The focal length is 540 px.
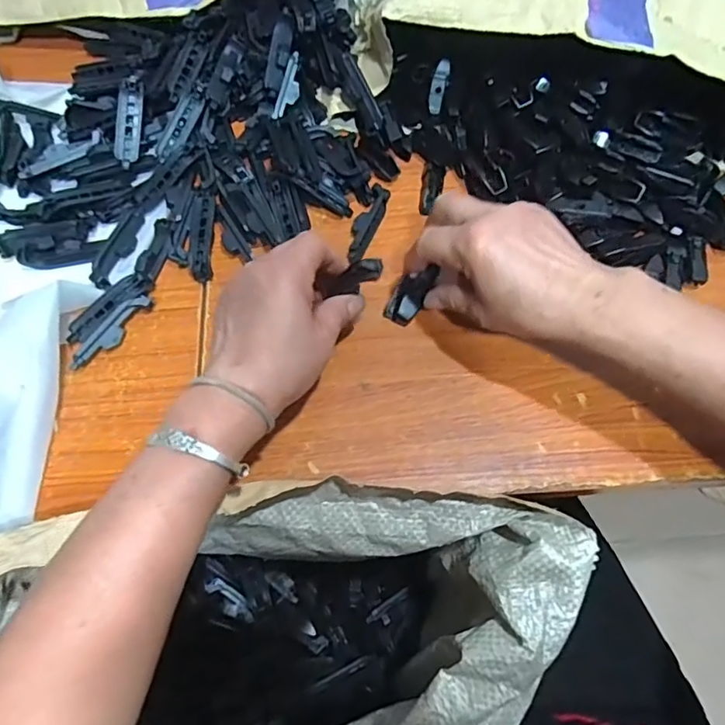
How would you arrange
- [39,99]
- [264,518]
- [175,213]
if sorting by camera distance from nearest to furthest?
[264,518] → [175,213] → [39,99]

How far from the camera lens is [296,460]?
0.378 meters

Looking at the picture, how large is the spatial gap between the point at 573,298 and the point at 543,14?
222 millimetres

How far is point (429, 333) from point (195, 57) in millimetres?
321

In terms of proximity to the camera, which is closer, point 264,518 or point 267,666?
point 264,518

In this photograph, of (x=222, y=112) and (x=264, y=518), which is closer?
(x=264, y=518)

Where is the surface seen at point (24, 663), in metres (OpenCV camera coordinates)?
(-0.142, 0.126, 0.227)

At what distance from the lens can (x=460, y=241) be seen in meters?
0.332

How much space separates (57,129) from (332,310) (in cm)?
33.9

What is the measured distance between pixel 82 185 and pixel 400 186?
27.4 centimetres

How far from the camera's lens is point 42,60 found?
0.546 meters

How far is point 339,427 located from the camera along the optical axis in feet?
1.270

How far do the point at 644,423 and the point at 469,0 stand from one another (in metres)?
0.331

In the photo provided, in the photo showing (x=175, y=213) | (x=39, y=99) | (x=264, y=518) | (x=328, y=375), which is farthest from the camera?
(x=39, y=99)

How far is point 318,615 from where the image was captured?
488mm

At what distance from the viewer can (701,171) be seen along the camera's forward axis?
46.6 cm

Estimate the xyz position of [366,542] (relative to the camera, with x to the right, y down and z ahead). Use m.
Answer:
(0.003, 0.123, 0.371)

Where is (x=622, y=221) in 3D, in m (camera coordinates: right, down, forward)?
(0.202, -0.110, 0.421)

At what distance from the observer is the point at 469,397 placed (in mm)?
395

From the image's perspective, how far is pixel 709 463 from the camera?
1.212ft

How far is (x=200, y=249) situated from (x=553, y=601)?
35.6 centimetres

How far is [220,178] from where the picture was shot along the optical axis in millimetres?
451

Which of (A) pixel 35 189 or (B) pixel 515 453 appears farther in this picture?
(A) pixel 35 189
